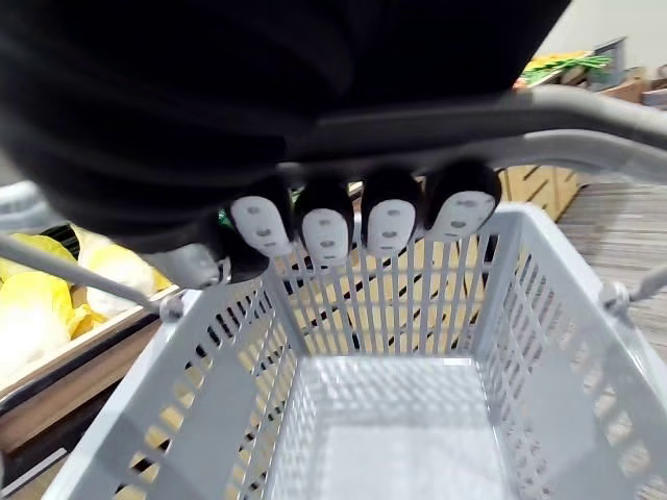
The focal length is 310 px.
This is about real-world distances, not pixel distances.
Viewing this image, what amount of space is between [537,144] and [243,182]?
2.46 inches

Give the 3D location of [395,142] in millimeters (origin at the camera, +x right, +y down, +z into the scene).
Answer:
(14, -25, 66)

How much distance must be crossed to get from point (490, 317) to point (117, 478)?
11.39 inches

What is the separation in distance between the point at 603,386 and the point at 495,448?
210mm

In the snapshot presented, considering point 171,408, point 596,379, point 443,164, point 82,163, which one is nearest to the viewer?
point 82,163

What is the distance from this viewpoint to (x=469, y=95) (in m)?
0.062

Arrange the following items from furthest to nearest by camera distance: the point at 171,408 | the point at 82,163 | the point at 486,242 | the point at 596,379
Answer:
the point at 486,242
the point at 171,408
the point at 596,379
the point at 82,163

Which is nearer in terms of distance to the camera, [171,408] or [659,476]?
[659,476]

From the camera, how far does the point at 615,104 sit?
0.221 ft

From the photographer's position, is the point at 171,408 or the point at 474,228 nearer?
the point at 474,228

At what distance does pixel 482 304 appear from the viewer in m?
0.298

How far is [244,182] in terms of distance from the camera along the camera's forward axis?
6.5 centimetres

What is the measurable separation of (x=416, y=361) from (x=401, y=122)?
1.117ft

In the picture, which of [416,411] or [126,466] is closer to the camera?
[126,466]

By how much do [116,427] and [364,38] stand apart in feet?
0.573

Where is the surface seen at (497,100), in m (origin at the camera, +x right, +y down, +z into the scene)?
(0.034, -0.031, 0.063)

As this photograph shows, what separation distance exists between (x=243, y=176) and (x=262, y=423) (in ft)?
0.936

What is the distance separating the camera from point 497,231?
0.847 ft

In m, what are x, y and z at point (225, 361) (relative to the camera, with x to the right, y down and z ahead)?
(-0.074, 0.074, 0.230)

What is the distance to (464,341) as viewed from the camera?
1.120ft

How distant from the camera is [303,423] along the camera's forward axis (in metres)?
0.336

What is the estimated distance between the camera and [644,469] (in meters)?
0.104

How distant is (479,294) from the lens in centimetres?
31.0
